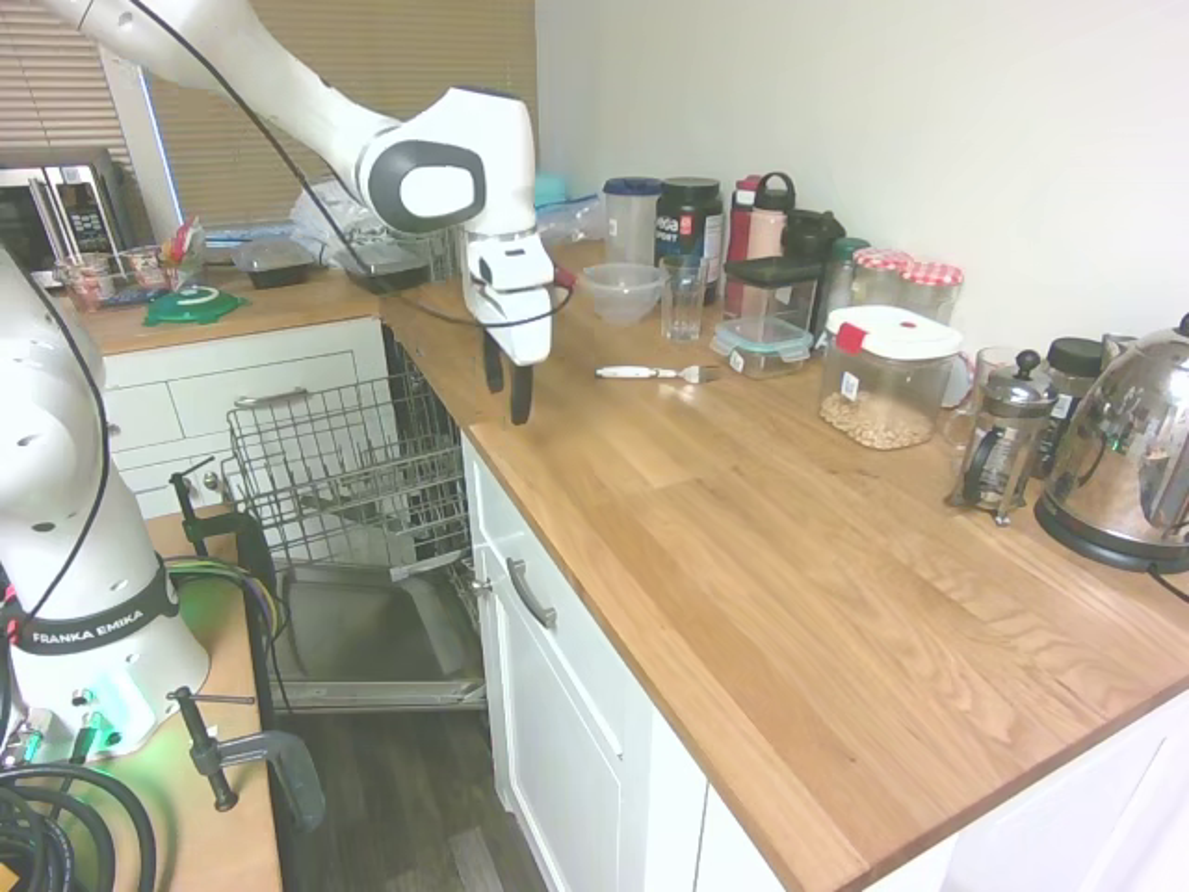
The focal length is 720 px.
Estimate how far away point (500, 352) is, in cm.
89.5
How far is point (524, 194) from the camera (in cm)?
73.6
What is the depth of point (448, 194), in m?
0.679
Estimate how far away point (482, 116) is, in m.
0.682
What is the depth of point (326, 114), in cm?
71.1
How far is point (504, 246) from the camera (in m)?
0.743
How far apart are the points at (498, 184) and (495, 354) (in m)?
0.231
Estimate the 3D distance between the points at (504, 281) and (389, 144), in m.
0.159
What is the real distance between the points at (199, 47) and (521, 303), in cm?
33.0
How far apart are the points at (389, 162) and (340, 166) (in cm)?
11.5
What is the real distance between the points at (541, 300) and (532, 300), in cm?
1.0
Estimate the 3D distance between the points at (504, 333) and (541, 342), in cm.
5.1
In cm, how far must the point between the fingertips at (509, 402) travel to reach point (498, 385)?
4.0
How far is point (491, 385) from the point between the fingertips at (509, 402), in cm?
4.2
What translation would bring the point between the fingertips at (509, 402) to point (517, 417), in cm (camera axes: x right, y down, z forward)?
1.4, 2.0, -4.3
